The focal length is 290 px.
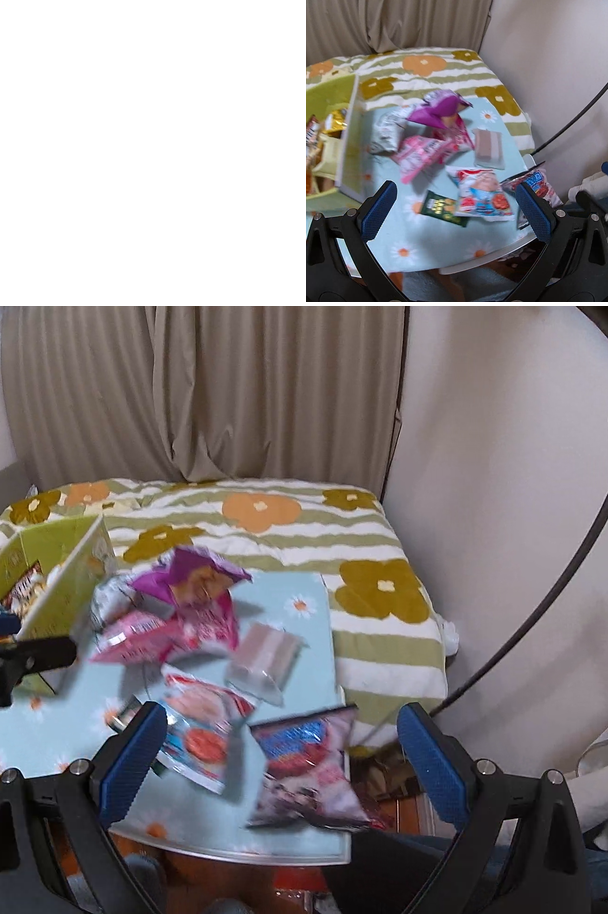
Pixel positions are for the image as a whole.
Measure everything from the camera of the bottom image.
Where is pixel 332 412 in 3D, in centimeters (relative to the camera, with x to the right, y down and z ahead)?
(15.7, -95.5, 114.9)

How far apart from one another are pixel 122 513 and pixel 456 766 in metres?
1.289

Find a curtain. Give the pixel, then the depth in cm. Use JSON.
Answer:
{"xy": [232, 398], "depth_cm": 104.6}

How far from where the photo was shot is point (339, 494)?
45.90 inches

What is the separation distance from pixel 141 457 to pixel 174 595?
1424 mm

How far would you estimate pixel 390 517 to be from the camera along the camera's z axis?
4.310ft

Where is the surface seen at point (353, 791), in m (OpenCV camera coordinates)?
(0.043, 0.145, 0.198)

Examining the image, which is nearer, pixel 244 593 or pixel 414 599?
pixel 244 593

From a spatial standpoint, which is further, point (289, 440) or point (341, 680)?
point (289, 440)

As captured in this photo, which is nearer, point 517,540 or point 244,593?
point 244,593

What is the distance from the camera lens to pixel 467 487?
745 mm

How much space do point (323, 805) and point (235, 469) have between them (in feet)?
4.633

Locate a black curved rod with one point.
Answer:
(560, 587)

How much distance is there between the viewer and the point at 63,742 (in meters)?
0.246

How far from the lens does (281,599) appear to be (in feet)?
1.508

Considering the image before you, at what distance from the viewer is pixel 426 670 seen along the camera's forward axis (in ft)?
2.014

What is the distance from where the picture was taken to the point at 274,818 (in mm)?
205

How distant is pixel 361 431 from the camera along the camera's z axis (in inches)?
46.33

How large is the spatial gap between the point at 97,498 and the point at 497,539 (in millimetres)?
1612
